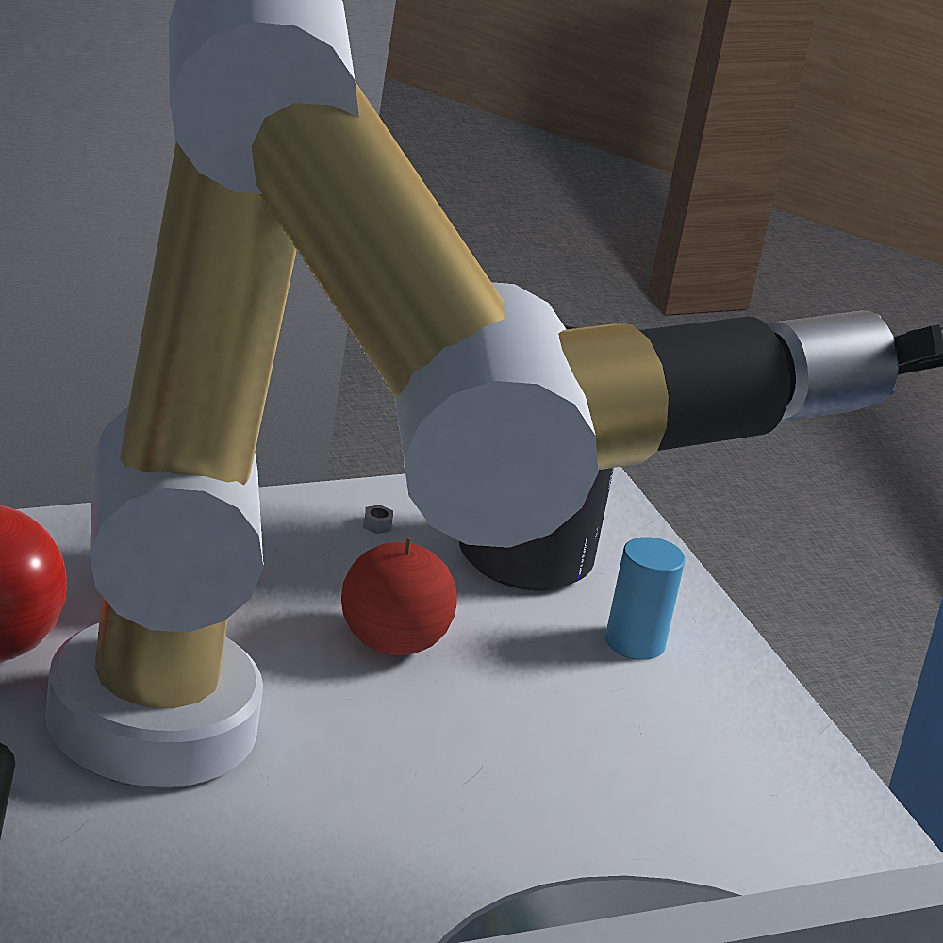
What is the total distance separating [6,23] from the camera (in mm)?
2630

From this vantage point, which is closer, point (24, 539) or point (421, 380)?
point (421, 380)

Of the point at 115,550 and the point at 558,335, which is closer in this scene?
the point at 558,335

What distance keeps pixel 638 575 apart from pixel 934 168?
2525mm

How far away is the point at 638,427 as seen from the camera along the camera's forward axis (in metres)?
1.207

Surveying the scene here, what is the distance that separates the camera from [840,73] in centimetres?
393.8

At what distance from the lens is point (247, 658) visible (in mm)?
1427

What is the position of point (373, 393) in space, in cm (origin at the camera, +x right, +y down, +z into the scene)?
(-11.8, -9.4, 342.4)

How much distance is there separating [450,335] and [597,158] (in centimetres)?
297.7

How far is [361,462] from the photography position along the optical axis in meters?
3.280

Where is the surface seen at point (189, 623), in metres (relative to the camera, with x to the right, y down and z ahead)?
(-0.134, 0.072, 1.340)

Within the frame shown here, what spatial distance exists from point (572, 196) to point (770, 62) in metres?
0.507

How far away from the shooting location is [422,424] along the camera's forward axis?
3.780 ft

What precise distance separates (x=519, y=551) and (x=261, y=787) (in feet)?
0.797

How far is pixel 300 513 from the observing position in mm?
1620

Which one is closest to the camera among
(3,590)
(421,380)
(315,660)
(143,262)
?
(421,380)

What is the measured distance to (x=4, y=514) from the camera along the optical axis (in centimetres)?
143.2

